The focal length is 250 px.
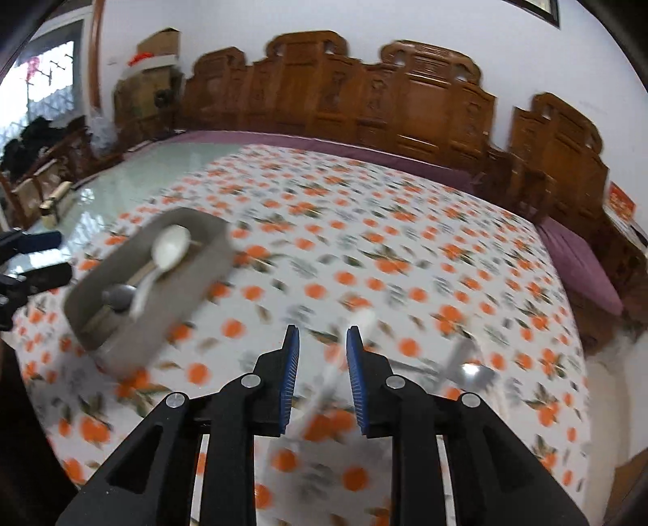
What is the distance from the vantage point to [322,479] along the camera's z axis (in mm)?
135

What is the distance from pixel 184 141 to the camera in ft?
3.985

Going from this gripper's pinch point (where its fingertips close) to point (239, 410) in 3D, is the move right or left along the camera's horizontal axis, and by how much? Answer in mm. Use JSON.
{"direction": "left", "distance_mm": 25}

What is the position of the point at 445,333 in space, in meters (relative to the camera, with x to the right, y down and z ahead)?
(0.131, 0.064, 0.237)

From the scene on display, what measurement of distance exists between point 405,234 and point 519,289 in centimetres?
20.5

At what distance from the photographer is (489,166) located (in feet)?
2.502

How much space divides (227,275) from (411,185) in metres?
0.438

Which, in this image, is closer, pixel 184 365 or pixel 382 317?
pixel 184 365

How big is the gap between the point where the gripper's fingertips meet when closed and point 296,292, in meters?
0.141

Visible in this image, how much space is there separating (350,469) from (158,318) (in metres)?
0.205

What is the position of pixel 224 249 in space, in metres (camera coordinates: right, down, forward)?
(-0.106, -0.026, 0.254)

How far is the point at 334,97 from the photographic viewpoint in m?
1.073

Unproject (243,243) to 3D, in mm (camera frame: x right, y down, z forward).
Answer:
(-106, -40, 323)

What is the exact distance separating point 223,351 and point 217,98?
1804mm

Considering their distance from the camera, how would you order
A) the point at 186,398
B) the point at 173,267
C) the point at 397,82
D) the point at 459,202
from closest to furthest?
1. the point at 186,398
2. the point at 173,267
3. the point at 459,202
4. the point at 397,82

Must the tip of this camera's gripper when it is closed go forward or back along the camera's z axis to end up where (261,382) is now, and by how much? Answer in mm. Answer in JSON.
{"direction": "back", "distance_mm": 53}

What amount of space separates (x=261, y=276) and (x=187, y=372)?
0.446ft

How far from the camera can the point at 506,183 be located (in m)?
0.540

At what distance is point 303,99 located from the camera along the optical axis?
113.2 centimetres

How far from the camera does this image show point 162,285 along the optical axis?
254 millimetres

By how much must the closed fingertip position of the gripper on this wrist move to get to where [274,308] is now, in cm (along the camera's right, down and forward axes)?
(-5.0, 0.0, 11.9)

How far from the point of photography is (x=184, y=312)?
22.2cm

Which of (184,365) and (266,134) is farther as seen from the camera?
(266,134)

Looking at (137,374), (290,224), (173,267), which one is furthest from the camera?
(290,224)

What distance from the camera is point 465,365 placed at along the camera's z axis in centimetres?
20.7

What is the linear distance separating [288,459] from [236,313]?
0.149 metres

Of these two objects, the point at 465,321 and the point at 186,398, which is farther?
the point at 465,321
